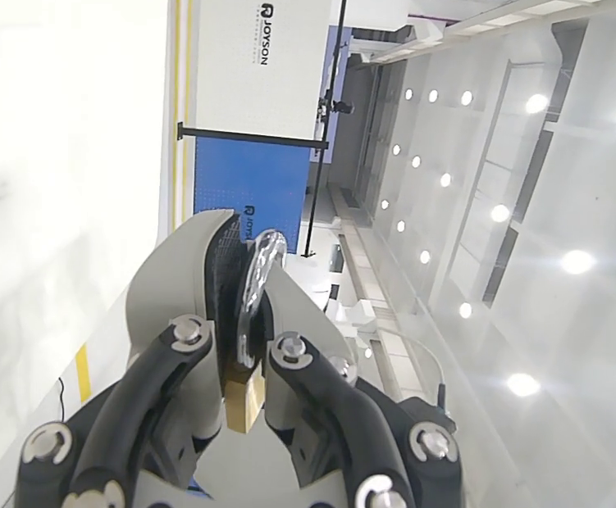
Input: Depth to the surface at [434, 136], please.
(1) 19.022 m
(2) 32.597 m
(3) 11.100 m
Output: 3
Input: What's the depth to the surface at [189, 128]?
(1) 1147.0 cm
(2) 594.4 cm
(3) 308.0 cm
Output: 3
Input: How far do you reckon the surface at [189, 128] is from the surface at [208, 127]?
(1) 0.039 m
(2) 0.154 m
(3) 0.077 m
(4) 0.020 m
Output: 2
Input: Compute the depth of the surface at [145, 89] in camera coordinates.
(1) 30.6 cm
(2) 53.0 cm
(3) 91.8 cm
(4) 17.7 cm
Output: 2
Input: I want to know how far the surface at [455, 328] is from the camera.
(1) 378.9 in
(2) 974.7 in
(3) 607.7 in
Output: 1
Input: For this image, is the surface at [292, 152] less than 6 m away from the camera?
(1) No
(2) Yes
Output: 2
